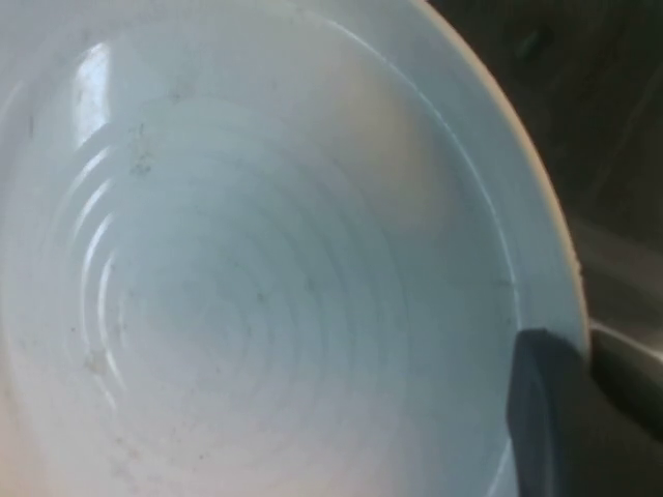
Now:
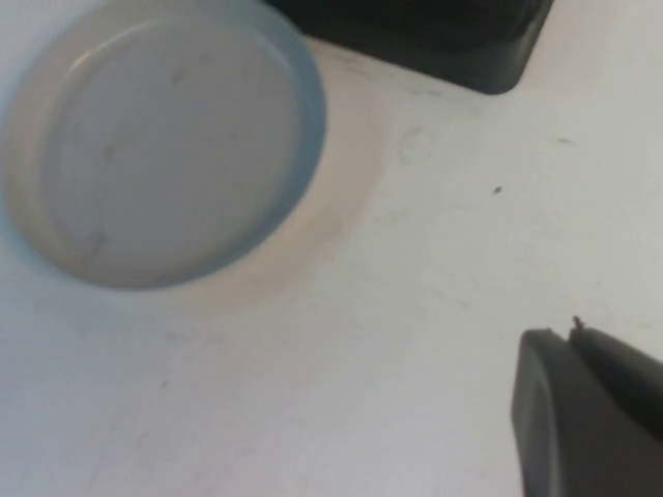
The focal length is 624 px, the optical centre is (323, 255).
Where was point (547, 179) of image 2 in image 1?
out of view
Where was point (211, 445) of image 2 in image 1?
out of view
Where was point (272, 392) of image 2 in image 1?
out of view
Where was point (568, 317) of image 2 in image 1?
out of view
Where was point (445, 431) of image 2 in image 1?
out of view
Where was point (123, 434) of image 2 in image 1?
out of view
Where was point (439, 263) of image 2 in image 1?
out of view
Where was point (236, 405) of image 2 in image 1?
out of view
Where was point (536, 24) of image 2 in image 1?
out of view
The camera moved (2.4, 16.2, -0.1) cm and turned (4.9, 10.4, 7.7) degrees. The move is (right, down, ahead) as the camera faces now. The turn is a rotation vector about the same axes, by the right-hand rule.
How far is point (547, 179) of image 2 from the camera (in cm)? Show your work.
Match in image 1: out of view, so can't triangulate
Estimated depth ~ 35.6 cm
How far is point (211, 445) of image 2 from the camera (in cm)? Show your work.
Match in image 1: out of view, so can't triangulate
Estimated depth ~ 31.7 cm
